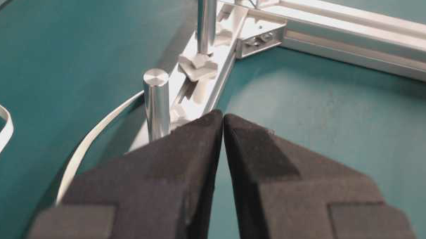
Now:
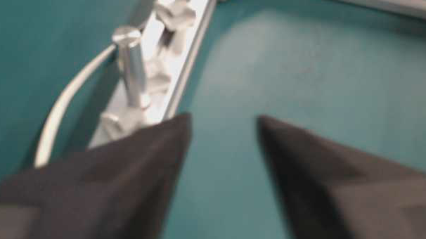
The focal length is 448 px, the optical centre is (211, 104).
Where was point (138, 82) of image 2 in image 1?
[162, 122]
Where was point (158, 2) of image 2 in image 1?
[182, 55]
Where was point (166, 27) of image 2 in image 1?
[188, 78]
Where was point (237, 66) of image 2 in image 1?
[254, 119]
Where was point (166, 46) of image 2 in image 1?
[187, 95]
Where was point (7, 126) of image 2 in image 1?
[30, 165]
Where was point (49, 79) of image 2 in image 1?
[74, 124]
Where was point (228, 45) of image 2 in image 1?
[245, 99]
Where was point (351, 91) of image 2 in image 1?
[363, 146]
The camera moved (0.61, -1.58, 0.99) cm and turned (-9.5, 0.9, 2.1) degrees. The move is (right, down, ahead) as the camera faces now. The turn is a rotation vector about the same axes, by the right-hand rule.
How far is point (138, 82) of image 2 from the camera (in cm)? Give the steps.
Match in image 1: (162, 122)
Lens distortion: small
With the camera's turn undone = (162, 122) rotated by (9.5, -0.9, -2.1) degrees = (154, 49)
Disparity in y = 49 − 82 = -33 px
Pixels from centre = 49 − 104 = -55 px
Depth = (focal length × move down − pixels from centre × move ahead) ÷ disparity = (448 × (-1.58) − (-55) × 0.99) ÷ (-33) = (-707.84 − (-54.45)) ÷ (-33) = -653.39 ÷ (-33) = 19.8 cm
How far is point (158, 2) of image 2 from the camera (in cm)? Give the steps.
Match in image 1: (182, 55)
Lens distortion: small
With the camera's turn undone = (182, 55) rotated by (9.5, -0.9, -2.1) degrees = (171, -21)
Disparity in y = -21 − 2 = -23 px
Pixels from centre = -21 − 104 = -125 px
Depth = (focal length × move down − pixels from centre × move ahead) ÷ disparity = (448 × (-1.58) − (-125) × 0.99) ÷ (-23) = (-707.84 − (-123.75)) ÷ (-23) = -584.09 ÷ (-23) = 25.4 cm
